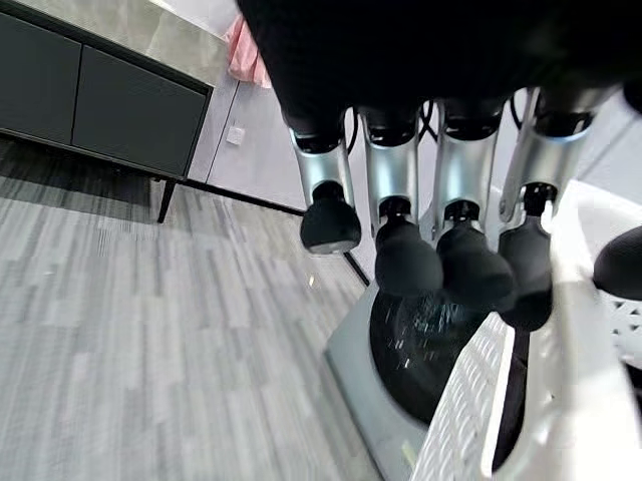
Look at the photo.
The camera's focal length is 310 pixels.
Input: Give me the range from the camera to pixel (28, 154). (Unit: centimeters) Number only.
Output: 130.7
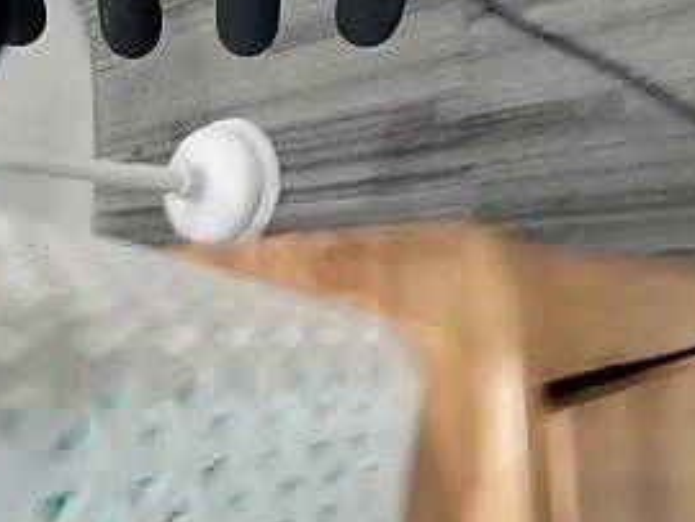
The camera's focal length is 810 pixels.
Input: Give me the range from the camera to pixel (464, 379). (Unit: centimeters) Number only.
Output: 22.2
